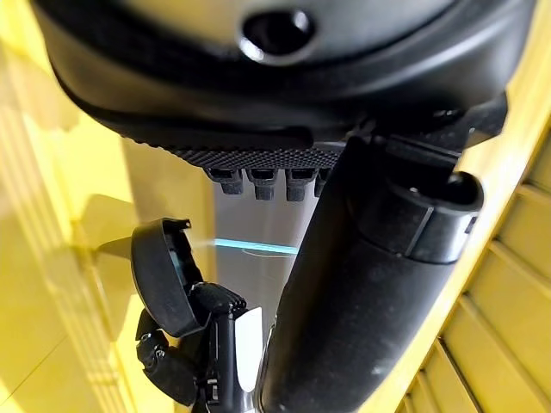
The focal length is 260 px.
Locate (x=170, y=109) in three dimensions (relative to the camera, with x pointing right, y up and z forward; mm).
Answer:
(-26, 24, 58)

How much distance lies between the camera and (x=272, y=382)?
102 millimetres

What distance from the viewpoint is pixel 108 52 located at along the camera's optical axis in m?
0.046

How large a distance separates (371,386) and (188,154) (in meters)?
0.097

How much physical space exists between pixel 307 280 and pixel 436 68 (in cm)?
5.8

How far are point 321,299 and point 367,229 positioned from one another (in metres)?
0.026

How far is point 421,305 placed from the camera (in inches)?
2.70

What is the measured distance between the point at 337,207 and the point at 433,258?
25mm

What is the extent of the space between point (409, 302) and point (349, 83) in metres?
0.054

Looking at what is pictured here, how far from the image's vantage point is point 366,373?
0.081 meters

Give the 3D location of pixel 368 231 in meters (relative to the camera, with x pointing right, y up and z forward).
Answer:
(0.019, -0.003, 0.061)

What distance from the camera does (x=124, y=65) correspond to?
0.157ft

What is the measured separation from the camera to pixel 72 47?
0.152ft

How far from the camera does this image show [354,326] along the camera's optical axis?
0.072 m

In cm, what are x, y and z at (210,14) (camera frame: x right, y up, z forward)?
(-1.1, 3.1, 3.9)

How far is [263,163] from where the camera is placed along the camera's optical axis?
0.320 feet

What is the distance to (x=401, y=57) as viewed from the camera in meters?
0.043

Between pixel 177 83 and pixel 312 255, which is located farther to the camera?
pixel 312 255

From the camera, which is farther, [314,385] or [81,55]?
[314,385]

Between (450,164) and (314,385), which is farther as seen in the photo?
(314,385)

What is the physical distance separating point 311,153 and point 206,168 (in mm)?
49
